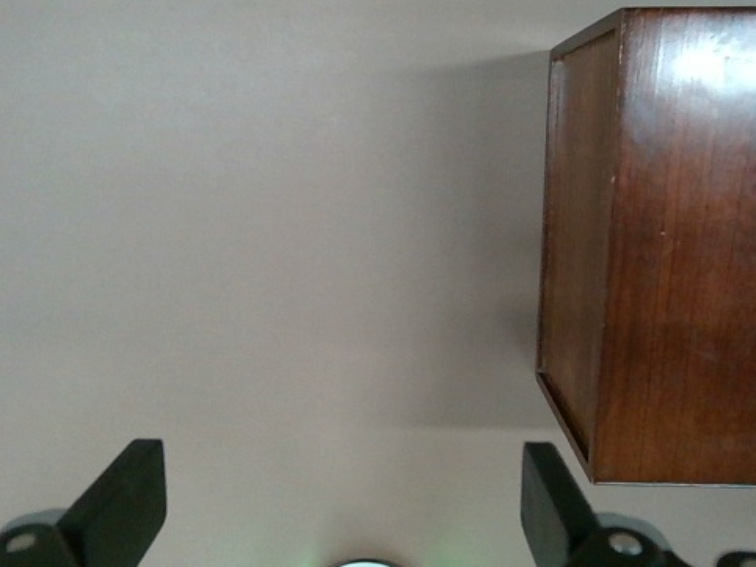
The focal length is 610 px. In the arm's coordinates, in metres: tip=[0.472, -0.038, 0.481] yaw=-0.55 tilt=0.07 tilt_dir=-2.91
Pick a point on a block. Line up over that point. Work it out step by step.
Block: pixel (709, 343)
Spot straight below the gripper: (396, 239)
Gap right in the picture ≈ 0.230 m
Gap up in the picture ≈ -0.049 m
Picture right, in the arm's axes = (cos(yaw), sin(yaw)) = (cos(-0.55), sin(-0.55)) = (0.853, -0.523)
Picture up, in the arm's axes = (-sin(yaw), cos(yaw)) = (0.523, 0.853)
Move = gap right × picture right + gap up × picture up = 0.230 × (0.853, -0.523) + (-0.049) × (0.523, 0.853) = (0.171, -0.162) m
New position = tip + move = (0.472, -0.038) + (0.171, -0.162) = (0.643, -0.200) m
Distance to move = √(0.171² + (-0.162)²) = 0.236 m
Lined up before moving (within 0.02 m)? 0.236 ≥ 0.02, so no
